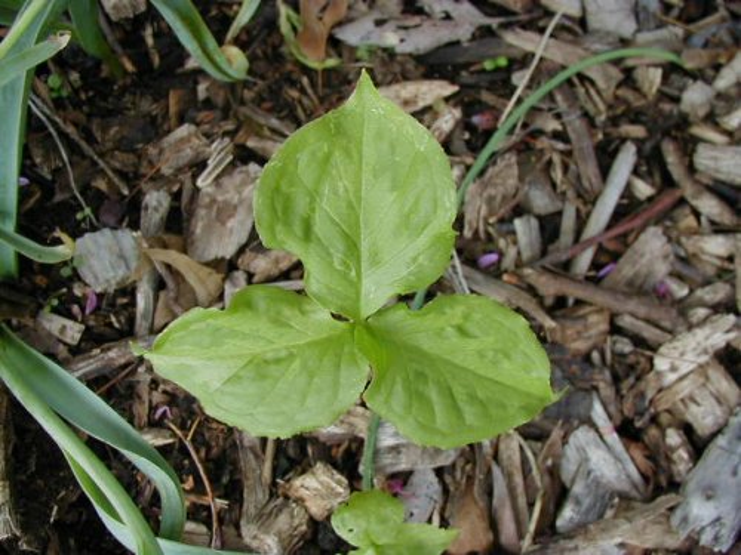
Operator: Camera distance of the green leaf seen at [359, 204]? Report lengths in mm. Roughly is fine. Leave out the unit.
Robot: 379
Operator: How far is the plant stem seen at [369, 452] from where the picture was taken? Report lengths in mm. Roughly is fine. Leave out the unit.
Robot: 458
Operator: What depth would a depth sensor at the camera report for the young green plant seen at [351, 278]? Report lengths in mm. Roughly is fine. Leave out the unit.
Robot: 386
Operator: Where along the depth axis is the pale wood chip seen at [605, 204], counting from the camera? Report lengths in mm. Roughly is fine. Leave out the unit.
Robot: 511
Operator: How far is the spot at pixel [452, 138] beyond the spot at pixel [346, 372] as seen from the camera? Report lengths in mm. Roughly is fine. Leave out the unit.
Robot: 134
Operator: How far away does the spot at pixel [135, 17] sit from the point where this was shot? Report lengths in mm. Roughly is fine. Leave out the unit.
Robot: 495
